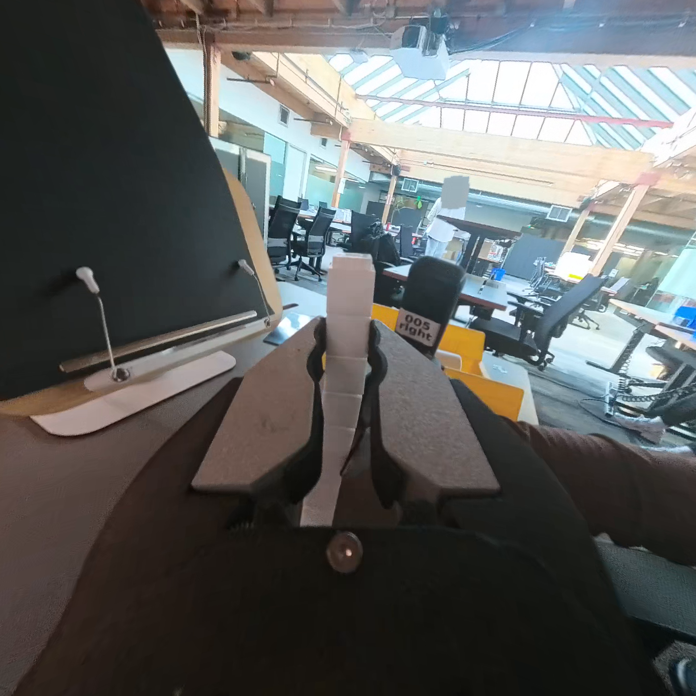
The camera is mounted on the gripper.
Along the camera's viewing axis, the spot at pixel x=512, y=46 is 3136 mm out.
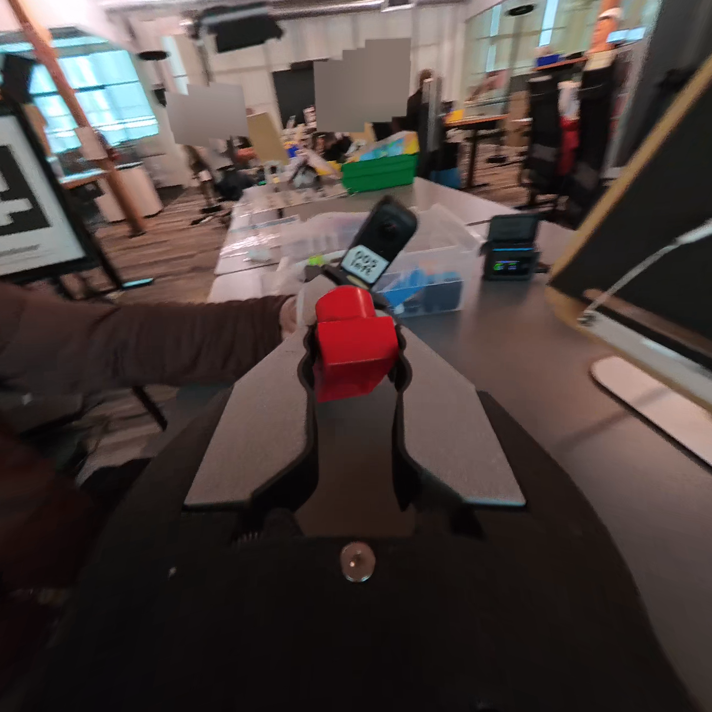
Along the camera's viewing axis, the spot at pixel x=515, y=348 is 365 mm out.
